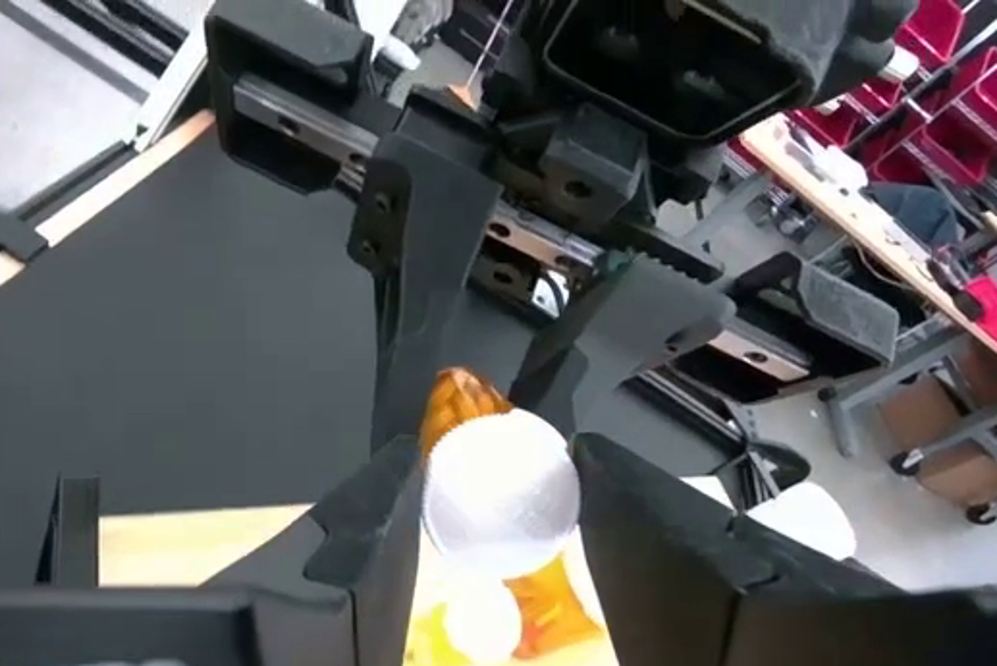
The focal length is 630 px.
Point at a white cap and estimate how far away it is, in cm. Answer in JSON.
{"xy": [502, 495], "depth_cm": 10.3}
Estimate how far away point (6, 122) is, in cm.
152.9
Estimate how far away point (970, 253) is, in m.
3.137
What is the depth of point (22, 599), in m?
0.035
